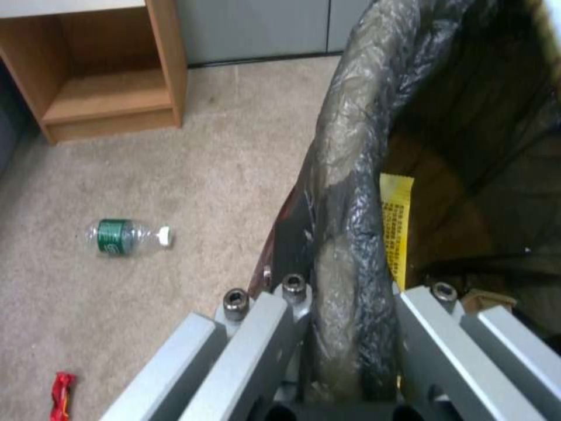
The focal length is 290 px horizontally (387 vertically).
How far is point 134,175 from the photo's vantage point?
769 mm

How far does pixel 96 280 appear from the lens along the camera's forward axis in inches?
23.48

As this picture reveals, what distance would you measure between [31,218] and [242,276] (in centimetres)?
55.0

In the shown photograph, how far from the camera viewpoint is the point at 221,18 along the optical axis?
1.014 metres

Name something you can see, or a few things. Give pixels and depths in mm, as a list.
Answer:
- red wrapper (61,395): 466 mm
- small green bottle (120,236): 597 mm

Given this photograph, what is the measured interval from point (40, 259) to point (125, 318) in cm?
26.1

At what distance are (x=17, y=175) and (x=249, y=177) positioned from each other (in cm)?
63.5

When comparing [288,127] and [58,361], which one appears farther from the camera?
[288,127]

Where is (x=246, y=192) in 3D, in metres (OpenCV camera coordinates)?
(-0.086, -0.042, 0.726)

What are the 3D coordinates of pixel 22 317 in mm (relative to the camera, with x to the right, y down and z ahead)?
(-507, 151, 556)

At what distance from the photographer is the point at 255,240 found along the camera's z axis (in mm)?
638

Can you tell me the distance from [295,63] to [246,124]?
351mm

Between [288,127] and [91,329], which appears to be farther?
[288,127]

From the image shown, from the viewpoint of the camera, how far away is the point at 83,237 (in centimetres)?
66.2

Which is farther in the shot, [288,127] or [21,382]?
[288,127]

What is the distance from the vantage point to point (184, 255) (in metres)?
0.621

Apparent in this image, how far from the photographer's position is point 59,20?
906mm

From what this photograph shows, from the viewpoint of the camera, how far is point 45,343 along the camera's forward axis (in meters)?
0.526
